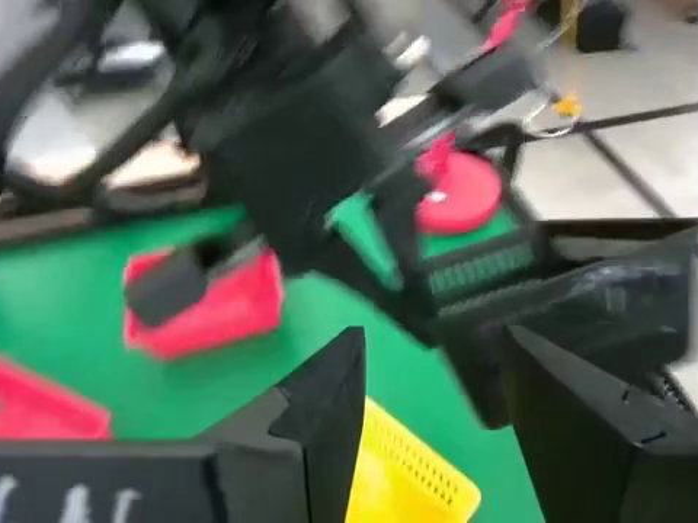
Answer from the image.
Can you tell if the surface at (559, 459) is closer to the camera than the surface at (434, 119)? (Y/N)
Y.

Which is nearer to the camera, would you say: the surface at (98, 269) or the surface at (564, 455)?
surface at (564, 455)

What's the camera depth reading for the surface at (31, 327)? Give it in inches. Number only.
21.1

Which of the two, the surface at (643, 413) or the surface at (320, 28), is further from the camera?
surface at (320, 28)

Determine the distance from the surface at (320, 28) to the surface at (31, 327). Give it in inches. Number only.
21.7

